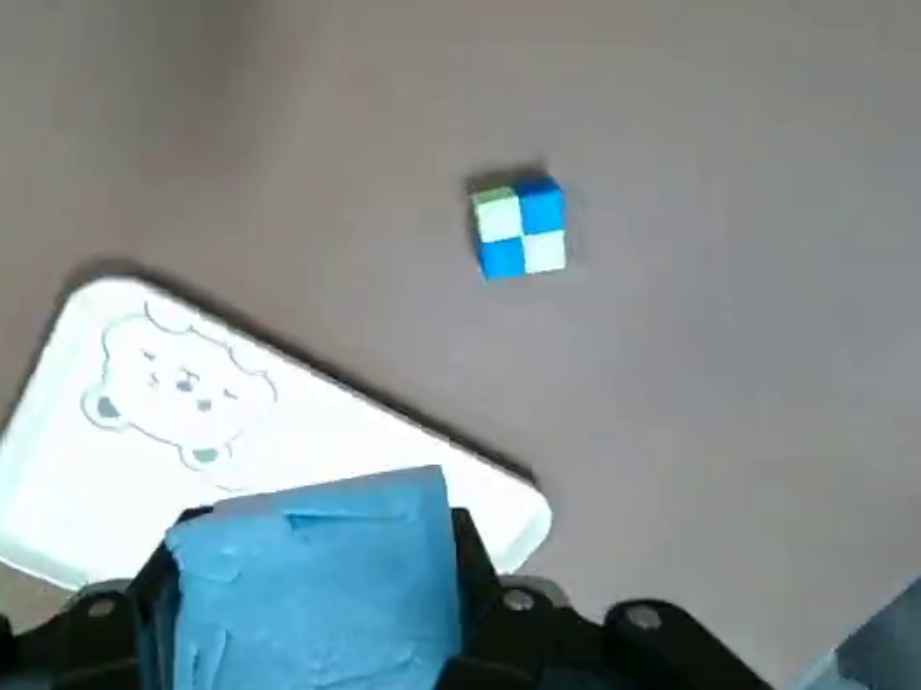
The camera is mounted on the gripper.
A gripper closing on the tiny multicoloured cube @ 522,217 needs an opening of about 41 millimetres.
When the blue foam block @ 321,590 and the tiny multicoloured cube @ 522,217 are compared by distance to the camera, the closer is the blue foam block.
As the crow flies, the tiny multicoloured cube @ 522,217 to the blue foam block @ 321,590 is 226 millimetres.
